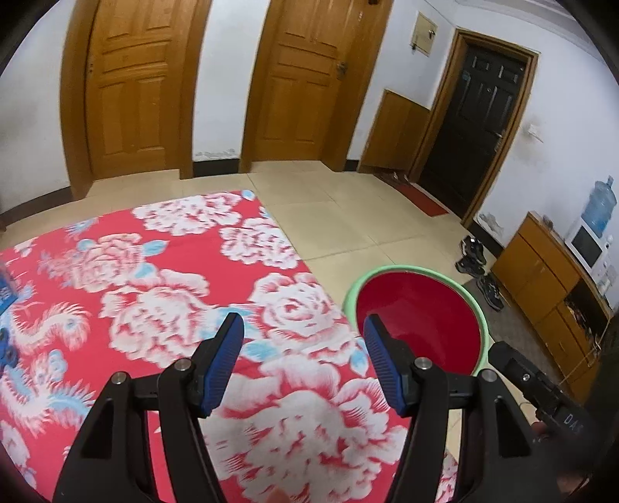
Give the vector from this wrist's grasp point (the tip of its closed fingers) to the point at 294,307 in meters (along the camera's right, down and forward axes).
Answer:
(-0.013, 0.021, 0.122)

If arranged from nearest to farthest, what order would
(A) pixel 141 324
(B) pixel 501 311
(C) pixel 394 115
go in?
(A) pixel 141 324, (B) pixel 501 311, (C) pixel 394 115

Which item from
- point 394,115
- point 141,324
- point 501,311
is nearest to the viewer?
point 141,324

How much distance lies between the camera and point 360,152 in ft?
6.834

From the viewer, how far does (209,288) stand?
0.247 metres

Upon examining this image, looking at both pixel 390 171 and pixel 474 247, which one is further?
pixel 390 171

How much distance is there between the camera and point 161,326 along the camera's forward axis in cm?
19.7

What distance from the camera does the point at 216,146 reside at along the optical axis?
1459 mm

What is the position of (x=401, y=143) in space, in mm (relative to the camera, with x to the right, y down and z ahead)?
(992, -1175, 2146)

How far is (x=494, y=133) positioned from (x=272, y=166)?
2.184m

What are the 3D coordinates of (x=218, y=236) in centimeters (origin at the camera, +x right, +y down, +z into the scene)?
(-12.1, -2.7, 31.3)

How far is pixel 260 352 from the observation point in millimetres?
205

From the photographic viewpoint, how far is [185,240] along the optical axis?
0.957 feet

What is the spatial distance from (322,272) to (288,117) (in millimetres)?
1414

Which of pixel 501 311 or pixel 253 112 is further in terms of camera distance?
pixel 253 112

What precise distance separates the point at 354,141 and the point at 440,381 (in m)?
2.229

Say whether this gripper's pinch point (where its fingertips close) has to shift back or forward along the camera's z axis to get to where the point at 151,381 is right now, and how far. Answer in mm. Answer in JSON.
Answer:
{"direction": "back", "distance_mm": 66}

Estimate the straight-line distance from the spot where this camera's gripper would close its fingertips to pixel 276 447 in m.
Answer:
0.120

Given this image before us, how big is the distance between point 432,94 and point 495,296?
209.6cm

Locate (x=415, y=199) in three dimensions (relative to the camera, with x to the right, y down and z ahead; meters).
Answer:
(1.059, -0.555, 2.107)

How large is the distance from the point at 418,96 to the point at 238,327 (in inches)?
103.49

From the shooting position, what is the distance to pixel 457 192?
209.6 centimetres

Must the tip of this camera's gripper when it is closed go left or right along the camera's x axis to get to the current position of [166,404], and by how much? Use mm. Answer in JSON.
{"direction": "left", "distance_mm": 42}

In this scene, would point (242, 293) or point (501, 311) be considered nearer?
point (242, 293)

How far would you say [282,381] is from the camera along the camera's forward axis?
18.9 cm

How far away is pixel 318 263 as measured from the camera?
3.759ft

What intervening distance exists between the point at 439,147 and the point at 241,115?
6.820 ft
